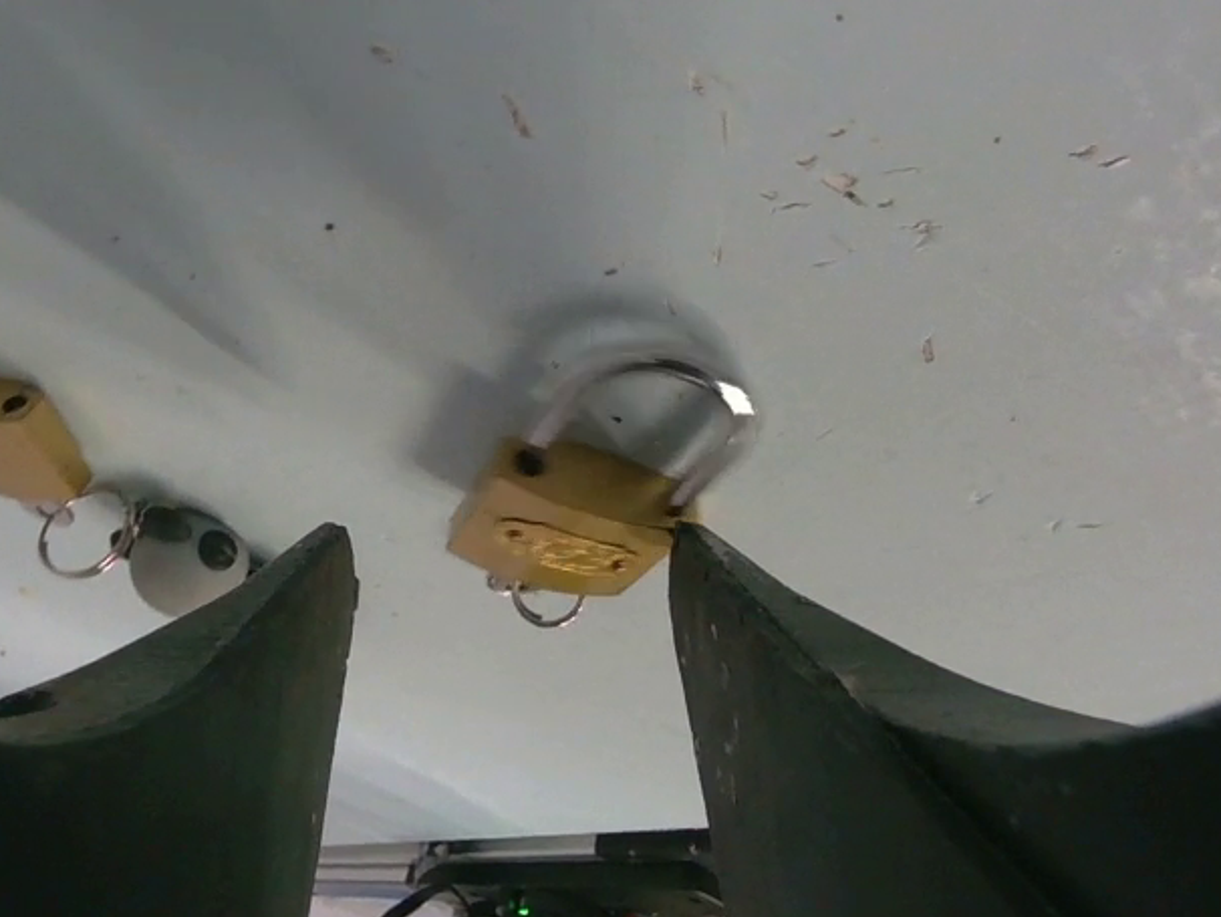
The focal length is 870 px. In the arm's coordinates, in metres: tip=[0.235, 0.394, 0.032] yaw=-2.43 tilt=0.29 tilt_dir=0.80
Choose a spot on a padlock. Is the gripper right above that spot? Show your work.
Padlock: pixel (565, 520)
Where the gripper would land: (513, 544)
Gap right in the picture: about 0.008 m
Gap up in the picture: about 0.006 m
Picture right, in the arm's axes = (cos(yaw), sin(yaw)) = (cos(-2.43), sin(-2.43)) = (-0.757, -0.653)
Picture up, in the arm's axes = (-sin(yaw), cos(yaw)) = (0.653, -0.757)
Move = gap right * picture right + gap up * picture up = 0.008 * (-0.757, -0.653) + 0.006 * (0.653, -0.757) = (-0.002, -0.010) m
Goal = tip + move = (0.235, 0.394) + (-0.002, -0.010) = (0.233, 0.384) m
Length of the move = sqrt((-0.002)^2 + (-0.010)^2) = 0.010 m
Lined up (within 0.02 m)? 0.010 < 0.02, so yes
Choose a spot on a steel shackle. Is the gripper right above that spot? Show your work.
Steel shackle: pixel (667, 361)
Where the gripper would land: (513, 544)
Gap right in the picture: about 0.019 m
Gap up in the picture: about 0.034 m
Picture right, in the arm's axes = (cos(yaw), sin(yaw)) = (cos(-2.43), sin(-2.43)) = (-0.757, -0.653)
Picture up, in the arm's axes = (-sin(yaw), cos(yaw)) = (0.653, -0.757)
Move = gap right * picture right + gap up * picture up = 0.019 * (-0.757, -0.653) + 0.034 * (0.653, -0.757) = (0.008, -0.038) m
Goal = tip + move = (0.235, 0.394) + (0.008, -0.038) = (0.243, 0.356) m
Length of the move = sqrt(0.008^2 + (-0.038)^2) = 0.039 m
Lined up (within 0.02 m)? 0.039 >= 0.02, so no
